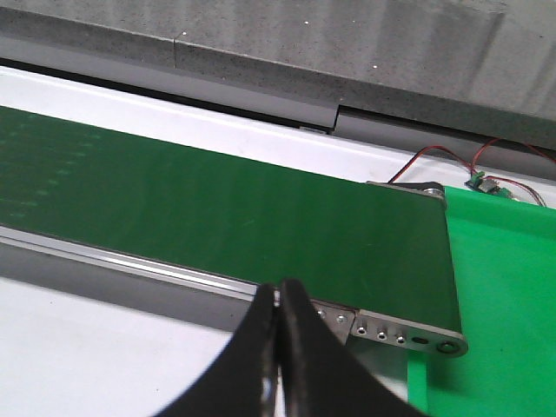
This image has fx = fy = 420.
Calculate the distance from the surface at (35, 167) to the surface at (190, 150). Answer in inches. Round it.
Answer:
I'd say 5 in.
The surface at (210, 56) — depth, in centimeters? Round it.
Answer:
53 cm or so.
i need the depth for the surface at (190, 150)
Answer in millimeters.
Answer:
Around 417 mm.
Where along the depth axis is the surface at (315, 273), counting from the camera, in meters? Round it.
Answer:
0.33 m.
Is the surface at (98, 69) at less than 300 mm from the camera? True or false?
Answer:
false
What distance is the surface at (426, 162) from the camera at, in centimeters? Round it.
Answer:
The surface at (426, 162) sits about 55 cm away.
